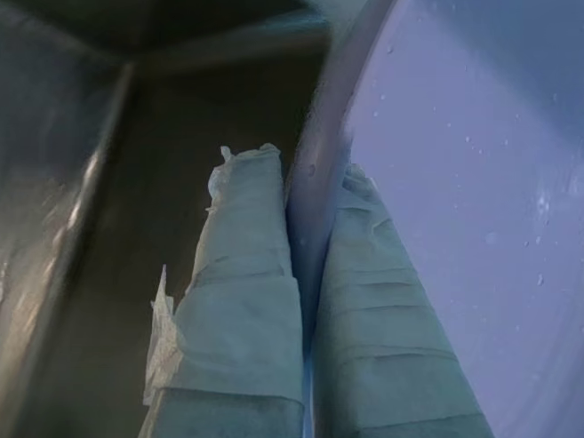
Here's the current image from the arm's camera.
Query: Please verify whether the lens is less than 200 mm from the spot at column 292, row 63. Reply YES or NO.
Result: NO
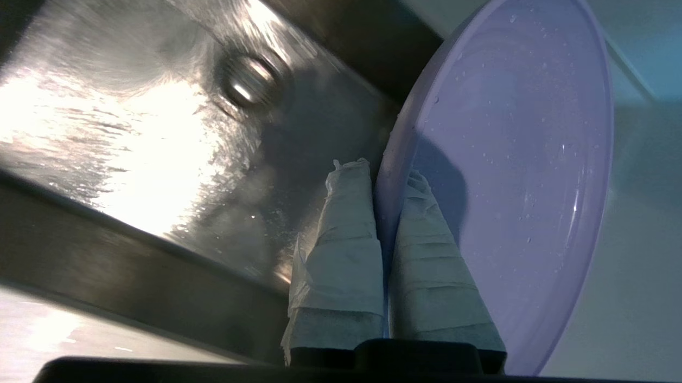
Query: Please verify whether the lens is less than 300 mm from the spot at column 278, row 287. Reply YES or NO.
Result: NO
